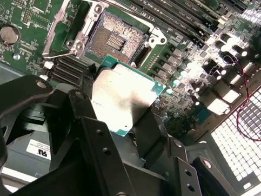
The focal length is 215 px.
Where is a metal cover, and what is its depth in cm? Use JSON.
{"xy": [85, 31], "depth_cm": 23.9}
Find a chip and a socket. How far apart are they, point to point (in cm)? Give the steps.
Chip: pixel (123, 95), depth ≈ 14.3 cm
Socket: pixel (117, 36), depth ≈ 24.6 cm
Gap in the image plane ≈ 7.6 cm
Depth gap = 24.6 - 14.3 = 10.3 cm
Distance = √(gap in the image plane² + depth gap²) = √(7.6² + 10.3²) = 12.8 cm
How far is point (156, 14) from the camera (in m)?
0.230
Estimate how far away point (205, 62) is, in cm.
26.4
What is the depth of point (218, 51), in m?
0.254
